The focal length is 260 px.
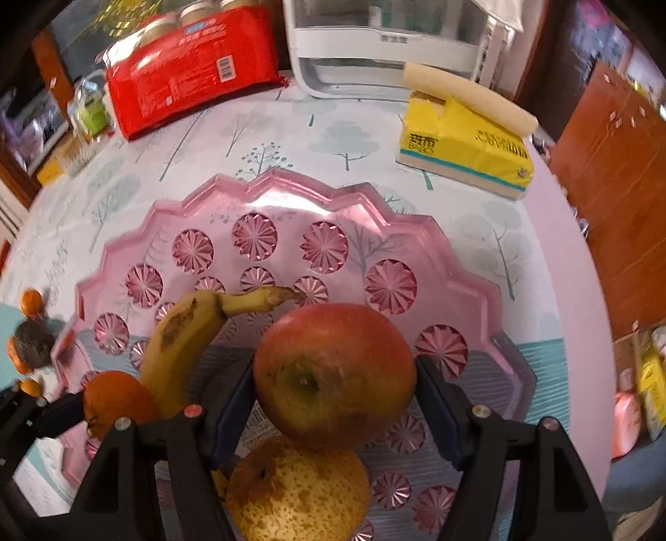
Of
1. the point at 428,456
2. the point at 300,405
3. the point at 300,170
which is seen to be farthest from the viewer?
the point at 300,170

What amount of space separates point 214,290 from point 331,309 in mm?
86

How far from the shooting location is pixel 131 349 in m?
0.133

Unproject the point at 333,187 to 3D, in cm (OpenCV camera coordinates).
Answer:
(0.0, -4.5, 13.7)

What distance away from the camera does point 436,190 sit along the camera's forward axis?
0.226m

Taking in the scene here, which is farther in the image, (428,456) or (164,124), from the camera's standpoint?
(164,124)

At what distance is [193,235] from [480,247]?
21.7 centimetres

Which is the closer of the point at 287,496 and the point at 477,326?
the point at 287,496

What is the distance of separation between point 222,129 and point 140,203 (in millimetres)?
145

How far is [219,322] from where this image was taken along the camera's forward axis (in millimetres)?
136

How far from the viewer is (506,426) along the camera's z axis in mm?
59

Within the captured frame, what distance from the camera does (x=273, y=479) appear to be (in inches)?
3.11

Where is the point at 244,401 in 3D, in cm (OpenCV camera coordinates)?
(-3.5, 5.0, 8.8)

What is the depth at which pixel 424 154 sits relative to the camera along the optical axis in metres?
0.219

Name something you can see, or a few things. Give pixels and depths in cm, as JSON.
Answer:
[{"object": "big red-and-green apple", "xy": [335, 373], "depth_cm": 8.0}, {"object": "speckled yellow pear", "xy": [299, 493], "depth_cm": 7.3}]

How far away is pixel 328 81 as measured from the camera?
29.4cm

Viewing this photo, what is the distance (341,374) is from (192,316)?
0.097m

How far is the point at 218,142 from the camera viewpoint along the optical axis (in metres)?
0.280
